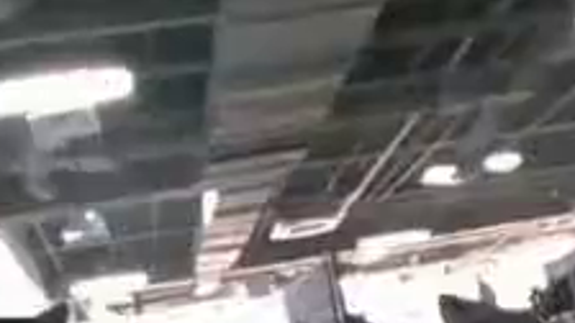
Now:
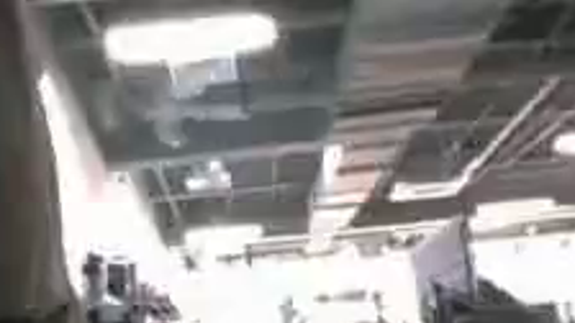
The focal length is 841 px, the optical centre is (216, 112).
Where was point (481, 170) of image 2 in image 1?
[357, 205]
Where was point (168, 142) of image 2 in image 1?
[38, 195]
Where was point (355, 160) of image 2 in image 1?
[231, 203]
